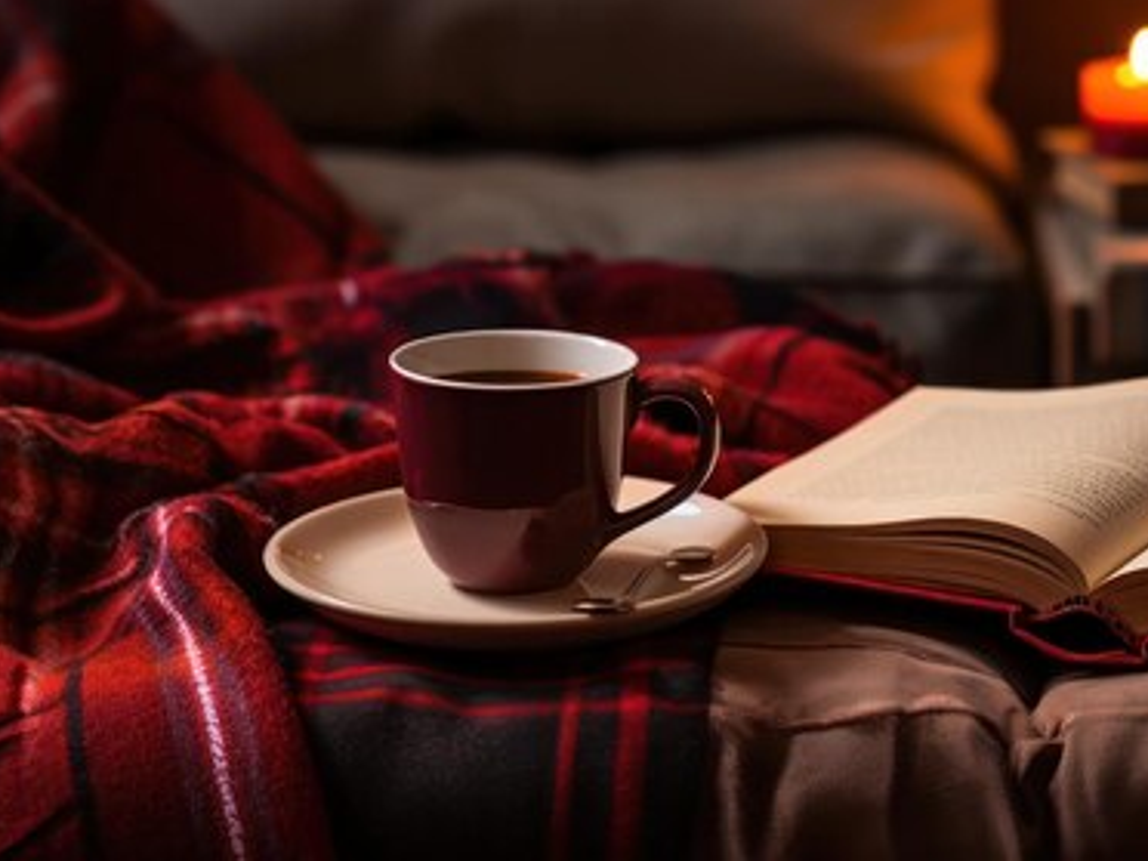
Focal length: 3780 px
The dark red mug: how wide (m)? Roughly 0.099 metres.
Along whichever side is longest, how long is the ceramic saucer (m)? I make the ceramic saucer about 0.155 metres.
